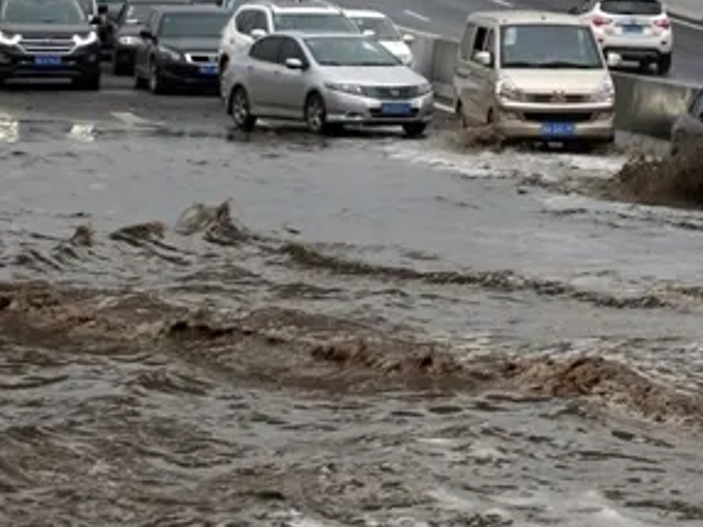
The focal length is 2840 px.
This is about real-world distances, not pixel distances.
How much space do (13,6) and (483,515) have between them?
35.0 meters

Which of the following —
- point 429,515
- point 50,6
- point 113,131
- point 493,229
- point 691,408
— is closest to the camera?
point 429,515

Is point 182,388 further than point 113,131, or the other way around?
point 113,131

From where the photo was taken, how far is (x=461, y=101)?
125 feet

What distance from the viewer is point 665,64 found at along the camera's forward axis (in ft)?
176

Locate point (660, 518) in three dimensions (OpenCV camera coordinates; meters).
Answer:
(1.35, 1.12, 12.44)

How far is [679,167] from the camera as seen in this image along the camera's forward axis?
94.1ft

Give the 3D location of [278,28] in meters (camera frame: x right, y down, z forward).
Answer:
(-1.11, -3.57, 43.11)

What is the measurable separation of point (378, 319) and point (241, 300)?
1529 mm

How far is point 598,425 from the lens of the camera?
15127mm

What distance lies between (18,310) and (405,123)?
18.3m

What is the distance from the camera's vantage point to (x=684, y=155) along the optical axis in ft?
93.9

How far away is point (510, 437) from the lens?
1473 centimetres

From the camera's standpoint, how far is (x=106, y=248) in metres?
24.1

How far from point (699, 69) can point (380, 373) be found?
37.0m

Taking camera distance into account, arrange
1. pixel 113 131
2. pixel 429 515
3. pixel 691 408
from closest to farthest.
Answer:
pixel 429 515, pixel 691 408, pixel 113 131

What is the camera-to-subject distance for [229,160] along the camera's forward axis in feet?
112

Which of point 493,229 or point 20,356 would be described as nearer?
point 20,356

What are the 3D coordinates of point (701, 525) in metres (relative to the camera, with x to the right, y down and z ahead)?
(1.51, 1.13, 12.24)

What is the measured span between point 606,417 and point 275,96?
78.9ft

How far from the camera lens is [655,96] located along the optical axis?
3743cm

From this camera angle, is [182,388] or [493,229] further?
[493,229]

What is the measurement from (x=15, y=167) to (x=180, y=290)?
1102cm
